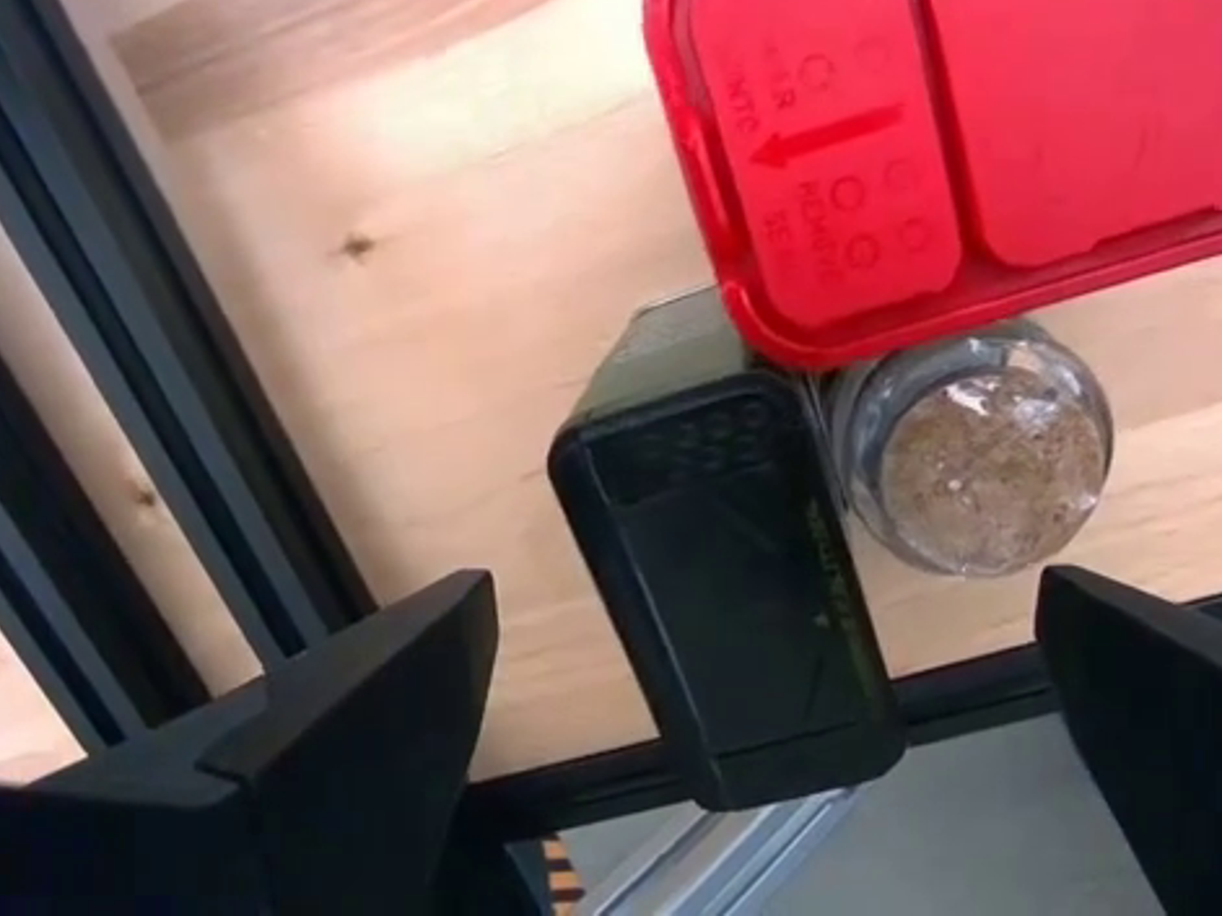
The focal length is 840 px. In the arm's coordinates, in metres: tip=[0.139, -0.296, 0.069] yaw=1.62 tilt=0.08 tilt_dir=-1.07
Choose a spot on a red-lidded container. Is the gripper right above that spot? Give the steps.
Red-lidded container: at (971, 149)
Where the gripper would land: (759, 603)
Offset right in the image ≈ 0.020 m
Offset up in the image ≈ 0.055 m
Image right, in the arm's axes = (cos(yaw), sin(yaw)) = (cos(1.62), sin(1.62)) = (-0.049, 0.999)
Image up, in the arm's axes = (-sin(yaw), cos(yaw)) = (-0.999, -0.049)
Move = offset right × image right + offset up × image up = 0.020 × (-0.049, 0.999) + 0.055 × (-0.999, -0.049) = (-0.056, 0.017) m
Goal = tip + move = (0.139, -0.296) + (-0.056, 0.017) = (0.083, -0.279) m
Distance to move = √((-0.056)² + 0.017²) = 0.059 m
Lined up (within 0.02 m)? 0.059 ≥ 0.02, so no
